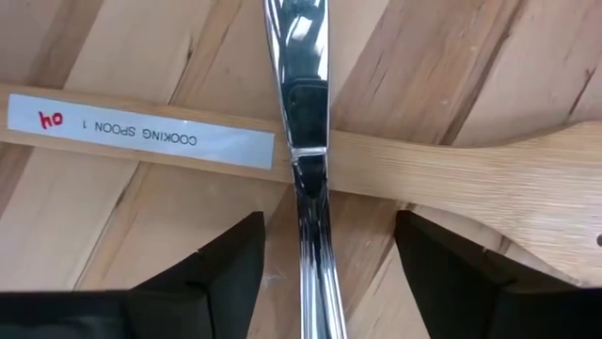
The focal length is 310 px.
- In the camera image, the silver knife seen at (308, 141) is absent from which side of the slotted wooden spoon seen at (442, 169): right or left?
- Right
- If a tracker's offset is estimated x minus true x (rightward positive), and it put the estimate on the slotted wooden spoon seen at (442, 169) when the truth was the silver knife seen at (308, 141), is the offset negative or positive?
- Positive
